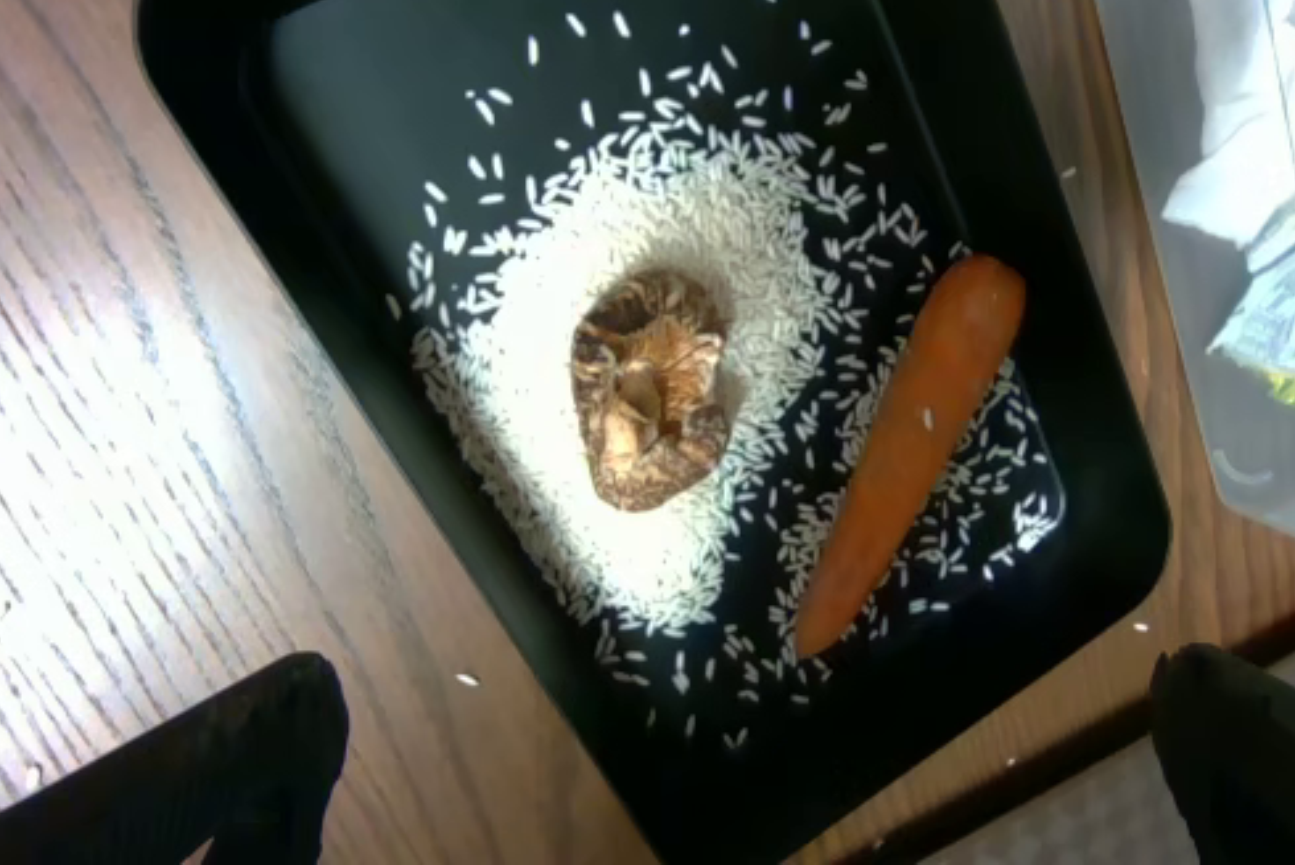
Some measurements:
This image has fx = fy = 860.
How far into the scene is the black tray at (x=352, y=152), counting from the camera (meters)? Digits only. 0.216
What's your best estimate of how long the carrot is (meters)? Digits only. 0.132
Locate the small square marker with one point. not in the image
